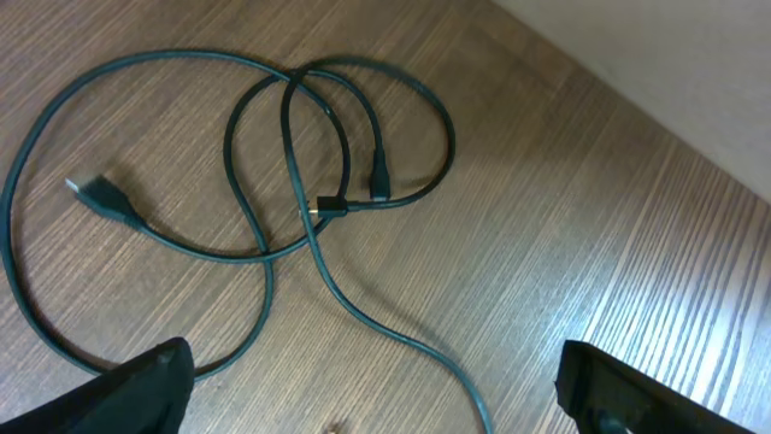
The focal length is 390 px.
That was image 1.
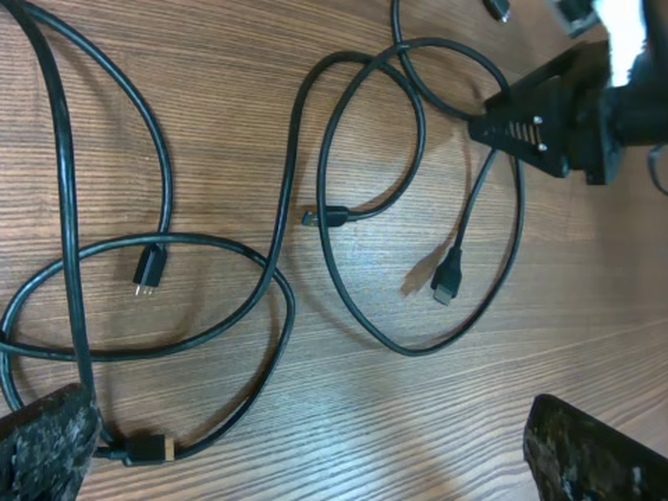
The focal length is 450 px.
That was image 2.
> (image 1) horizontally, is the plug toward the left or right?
left
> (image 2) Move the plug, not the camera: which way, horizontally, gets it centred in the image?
left
